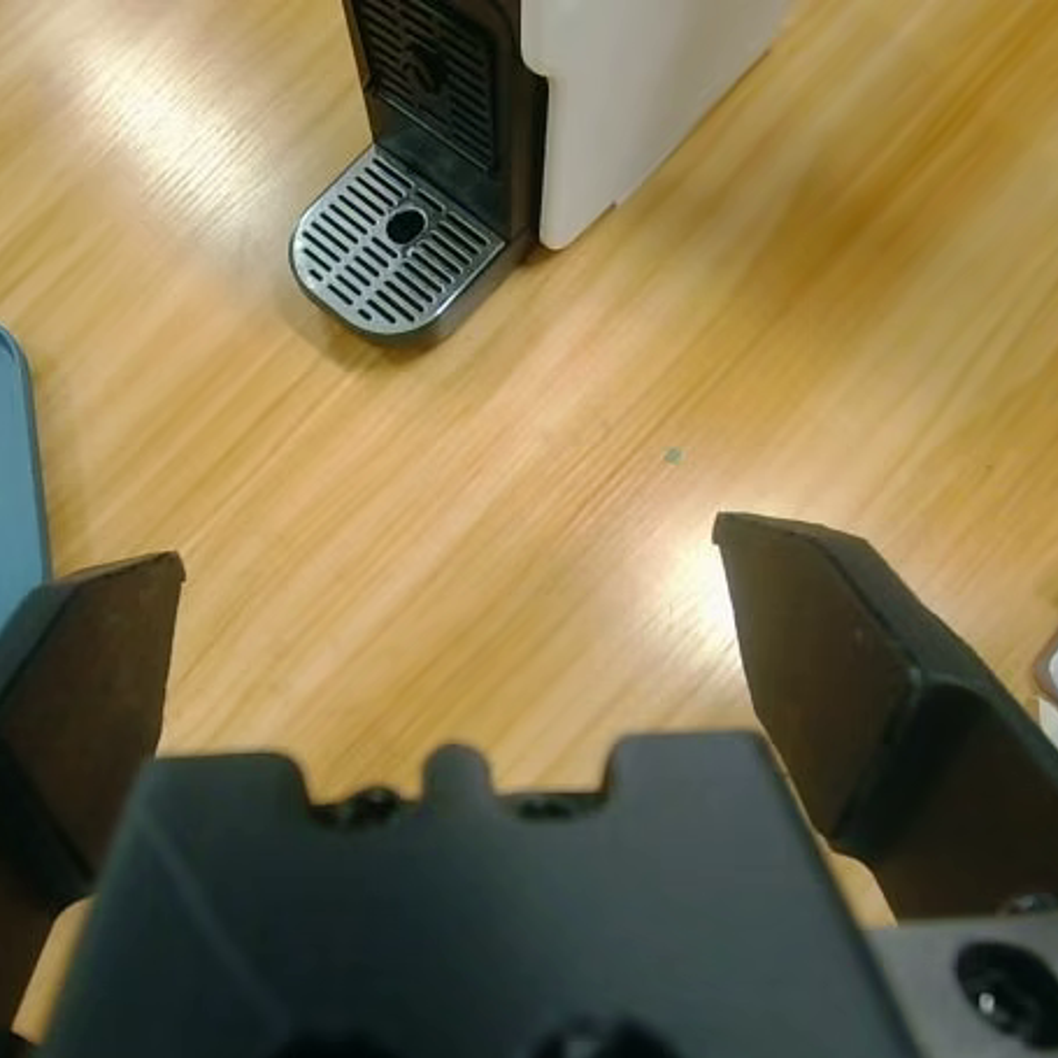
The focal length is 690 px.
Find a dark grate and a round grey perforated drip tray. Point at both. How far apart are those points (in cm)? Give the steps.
Dark grate: pixel (429, 56), depth ≈ 24.8 cm
Round grey perforated drip tray: pixel (387, 254), depth ≈ 31.0 cm
Gap in the image plane ≈ 4.6 cm
Depth gap = 31.0 − 24.8 = 6.2 cm
Total distance = √(gap in the image plane² + depth gap²) = √(4.6² + 6.2²) = 7.7 cm
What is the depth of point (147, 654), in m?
0.108
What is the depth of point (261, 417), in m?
0.328
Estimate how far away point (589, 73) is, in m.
0.241
